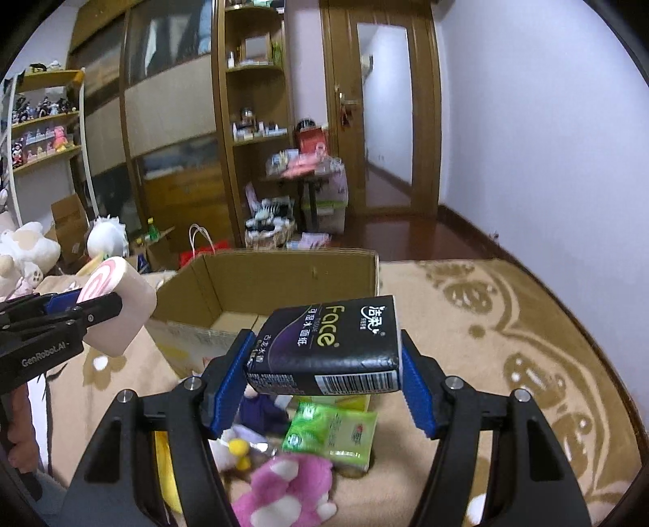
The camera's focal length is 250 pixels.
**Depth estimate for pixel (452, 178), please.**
1.735m

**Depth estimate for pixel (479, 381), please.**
0.221m

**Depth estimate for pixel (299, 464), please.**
0.141m

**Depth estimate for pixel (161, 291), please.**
0.249m

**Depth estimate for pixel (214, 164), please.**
1.256m

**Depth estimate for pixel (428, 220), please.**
1.932m

